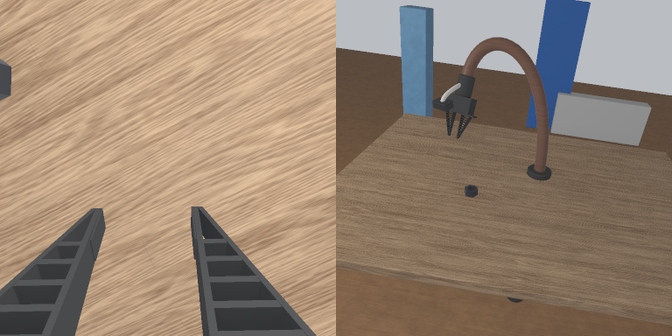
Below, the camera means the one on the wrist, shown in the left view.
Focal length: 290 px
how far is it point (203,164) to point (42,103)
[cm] 13.9
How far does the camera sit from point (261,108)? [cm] 22.5
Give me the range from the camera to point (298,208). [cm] 23.6
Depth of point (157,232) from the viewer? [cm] 24.6
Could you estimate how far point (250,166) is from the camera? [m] 0.233
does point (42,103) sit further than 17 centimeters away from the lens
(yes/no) yes
